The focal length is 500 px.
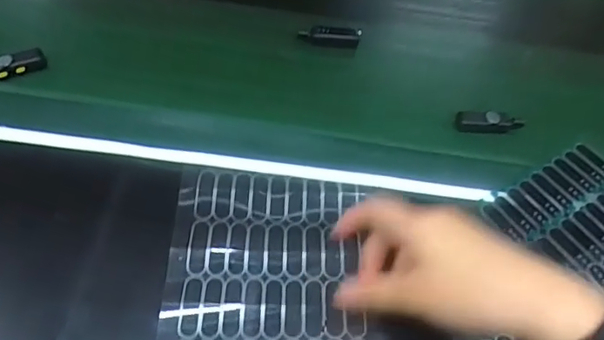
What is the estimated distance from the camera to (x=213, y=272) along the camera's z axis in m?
0.338

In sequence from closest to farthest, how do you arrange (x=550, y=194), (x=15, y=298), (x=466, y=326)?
1. (x=466, y=326)
2. (x=15, y=298)
3. (x=550, y=194)

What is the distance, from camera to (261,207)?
1.198 ft

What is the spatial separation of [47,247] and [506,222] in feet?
1.064

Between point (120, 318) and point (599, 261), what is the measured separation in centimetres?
32.9

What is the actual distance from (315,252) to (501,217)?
14.5cm

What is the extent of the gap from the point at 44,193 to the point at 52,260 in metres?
0.050

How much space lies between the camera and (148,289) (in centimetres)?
32.7

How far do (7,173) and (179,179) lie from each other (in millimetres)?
120

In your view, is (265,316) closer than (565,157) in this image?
Yes

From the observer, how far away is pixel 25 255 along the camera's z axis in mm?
334

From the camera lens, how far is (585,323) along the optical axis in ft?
0.713

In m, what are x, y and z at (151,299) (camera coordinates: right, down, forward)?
(-0.097, 0.083, 0.324)

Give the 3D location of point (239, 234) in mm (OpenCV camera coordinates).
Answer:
(-44, 45, 353)

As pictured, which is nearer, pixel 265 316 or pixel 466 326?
pixel 466 326

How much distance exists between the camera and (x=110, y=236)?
342 mm

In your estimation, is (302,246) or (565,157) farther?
(565,157)

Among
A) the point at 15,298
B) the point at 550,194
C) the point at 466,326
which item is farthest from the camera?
the point at 550,194

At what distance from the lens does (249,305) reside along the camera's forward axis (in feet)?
1.070

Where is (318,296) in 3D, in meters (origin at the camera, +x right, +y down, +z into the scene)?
(0.011, 0.083, 0.331)

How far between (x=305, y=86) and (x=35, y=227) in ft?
3.234

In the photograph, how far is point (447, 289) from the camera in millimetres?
251

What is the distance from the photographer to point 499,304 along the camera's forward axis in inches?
9.28
